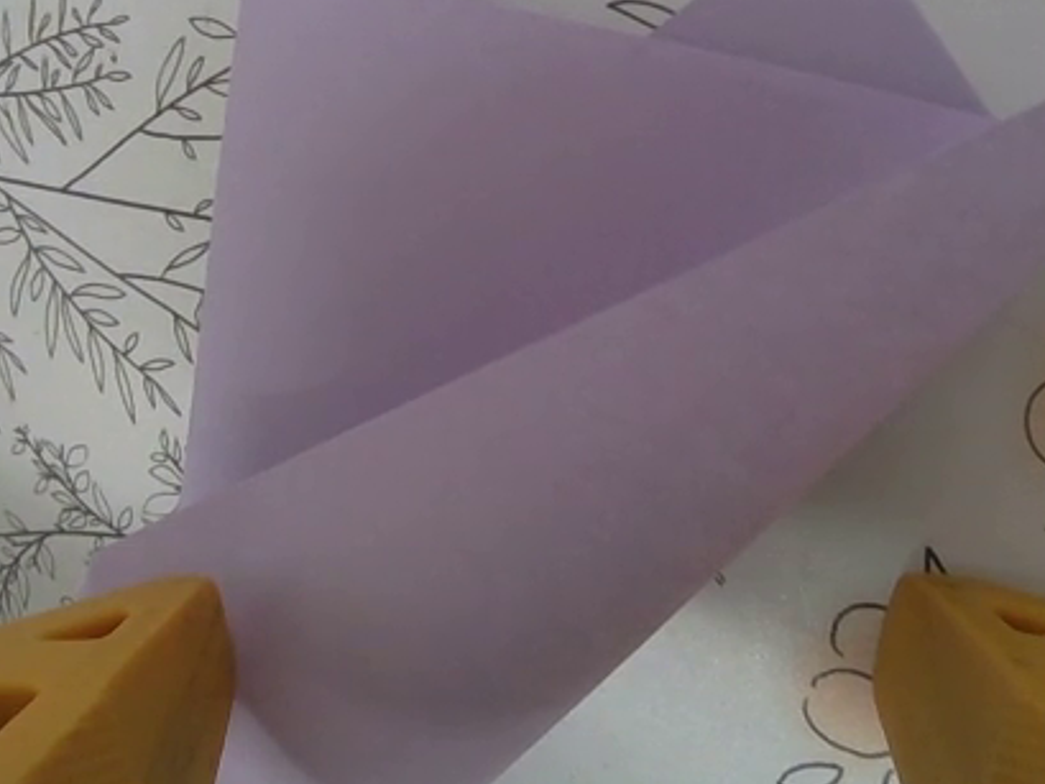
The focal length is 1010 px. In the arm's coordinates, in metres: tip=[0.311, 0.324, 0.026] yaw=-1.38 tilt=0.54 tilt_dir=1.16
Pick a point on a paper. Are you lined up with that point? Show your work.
Paper: pixel (565, 297)
Going straight down, the gripper lands at: (560, 625)
Gap right in the image ≈ -0.004 m
Gap up in the image ≈ 0.029 m
Image right, in the arm's axes = (cos(yaw), sin(yaw)) = (cos(-1.38), sin(-1.38)) = (0.190, -0.982)
Image up, in the arm's axes = (-sin(yaw), cos(yaw)) = (0.982, 0.190)
Move = gap right × image right + gap up × image up = -0.004 × (0.190, -0.982) + 0.029 × (0.982, 0.190) = (0.028, 0.009) m
New position = tip + move = (0.311, 0.324) + (0.028, 0.009) = (0.339, 0.333) m
Length of the move = √(0.028² + 0.009²) = 0.029 m
Lined up (within 0.02 m)? 0.029 ≥ 0.02, so no
